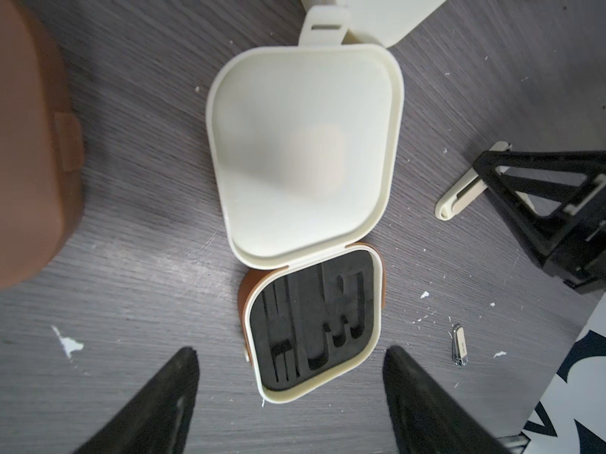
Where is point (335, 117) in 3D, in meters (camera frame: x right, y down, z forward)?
(0.016, -0.053, 0.130)

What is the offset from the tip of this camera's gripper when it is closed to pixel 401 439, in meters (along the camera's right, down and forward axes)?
(0.038, 0.017, -0.010)

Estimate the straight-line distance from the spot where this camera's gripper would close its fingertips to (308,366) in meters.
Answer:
0.114

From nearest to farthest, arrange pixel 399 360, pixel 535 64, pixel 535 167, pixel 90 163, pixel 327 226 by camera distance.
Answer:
pixel 399 360, pixel 90 163, pixel 327 226, pixel 535 167, pixel 535 64

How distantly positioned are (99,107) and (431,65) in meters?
0.203

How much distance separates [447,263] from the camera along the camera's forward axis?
264 mm

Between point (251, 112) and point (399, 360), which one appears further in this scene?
point (251, 112)

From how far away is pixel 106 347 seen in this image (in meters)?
0.137

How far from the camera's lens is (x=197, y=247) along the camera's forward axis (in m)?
0.144

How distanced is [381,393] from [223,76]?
309 mm

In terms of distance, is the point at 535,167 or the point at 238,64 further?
the point at 535,167

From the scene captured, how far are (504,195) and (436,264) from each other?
8.5cm

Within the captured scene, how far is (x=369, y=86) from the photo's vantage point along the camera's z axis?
130 millimetres

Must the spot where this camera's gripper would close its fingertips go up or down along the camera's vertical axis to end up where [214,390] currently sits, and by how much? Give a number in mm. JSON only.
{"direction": "down", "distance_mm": 61}

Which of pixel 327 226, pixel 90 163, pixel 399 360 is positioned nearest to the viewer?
pixel 399 360

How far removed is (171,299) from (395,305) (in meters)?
0.194

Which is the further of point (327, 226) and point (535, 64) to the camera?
point (535, 64)

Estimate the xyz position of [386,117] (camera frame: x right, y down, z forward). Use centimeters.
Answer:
(4.6, -5.7, 14.3)

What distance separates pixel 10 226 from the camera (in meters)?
0.085

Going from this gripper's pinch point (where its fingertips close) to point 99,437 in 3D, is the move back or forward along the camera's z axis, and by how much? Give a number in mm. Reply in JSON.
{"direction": "back", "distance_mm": 41}

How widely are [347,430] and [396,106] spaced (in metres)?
0.290

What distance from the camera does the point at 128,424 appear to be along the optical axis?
0.194ft

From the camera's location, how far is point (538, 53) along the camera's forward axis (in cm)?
23.2

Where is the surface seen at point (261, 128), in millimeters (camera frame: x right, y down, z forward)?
(-20, -43, 117)

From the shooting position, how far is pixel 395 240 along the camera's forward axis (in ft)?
0.716

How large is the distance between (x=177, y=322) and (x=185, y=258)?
0.131 ft

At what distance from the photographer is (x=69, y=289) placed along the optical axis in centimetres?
12.0
